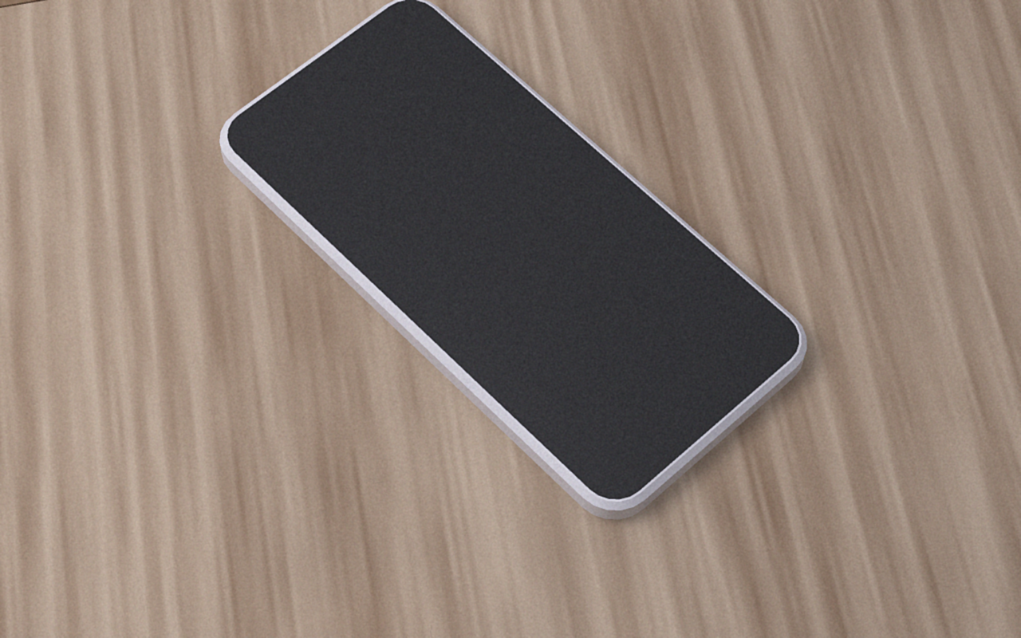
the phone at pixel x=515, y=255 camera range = 54.4 cm
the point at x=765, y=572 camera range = 51.2 cm
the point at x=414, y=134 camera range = 56.1 cm
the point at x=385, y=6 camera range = 58.2 cm
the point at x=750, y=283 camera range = 54.1 cm
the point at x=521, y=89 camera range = 56.9 cm
